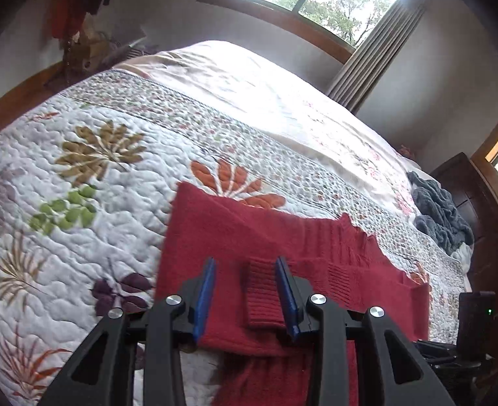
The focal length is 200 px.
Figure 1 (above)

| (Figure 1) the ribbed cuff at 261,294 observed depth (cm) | 17.8 |
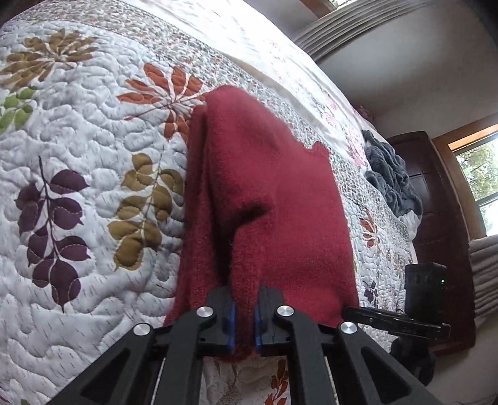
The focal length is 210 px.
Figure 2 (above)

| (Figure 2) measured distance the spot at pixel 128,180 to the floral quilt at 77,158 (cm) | 4.8 |
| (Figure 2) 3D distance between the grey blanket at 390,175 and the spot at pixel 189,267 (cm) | 112.9 |
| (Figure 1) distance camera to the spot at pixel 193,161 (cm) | 28.0 |
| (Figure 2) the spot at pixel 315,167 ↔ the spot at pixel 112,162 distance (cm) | 25.1 |
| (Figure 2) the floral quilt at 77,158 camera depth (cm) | 10.9 |
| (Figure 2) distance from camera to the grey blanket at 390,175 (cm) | 90.8 |
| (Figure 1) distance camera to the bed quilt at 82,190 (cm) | 17.3 |
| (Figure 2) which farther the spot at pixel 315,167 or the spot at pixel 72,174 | spot at pixel 315,167 |
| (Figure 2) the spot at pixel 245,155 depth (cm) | 15.4 |
